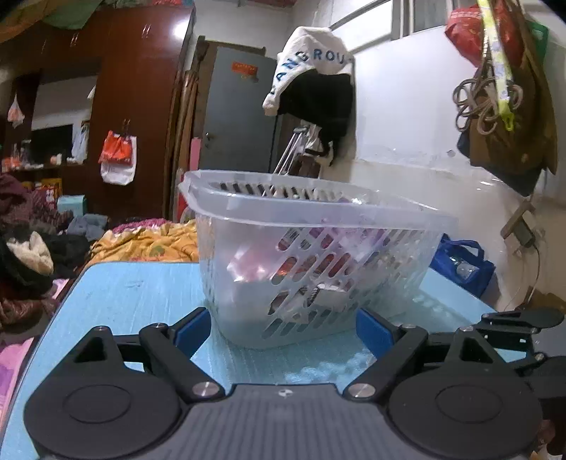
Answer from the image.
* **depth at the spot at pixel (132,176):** 194.5 centimetres.
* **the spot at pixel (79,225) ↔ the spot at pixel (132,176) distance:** 107.7 centimetres.
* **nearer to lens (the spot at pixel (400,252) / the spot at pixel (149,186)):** The spot at pixel (400,252).
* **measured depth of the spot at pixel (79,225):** 103.8 centimetres.
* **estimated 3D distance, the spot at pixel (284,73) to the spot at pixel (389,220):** 124.8 centimetres.
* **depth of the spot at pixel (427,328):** 26.5 centimetres.
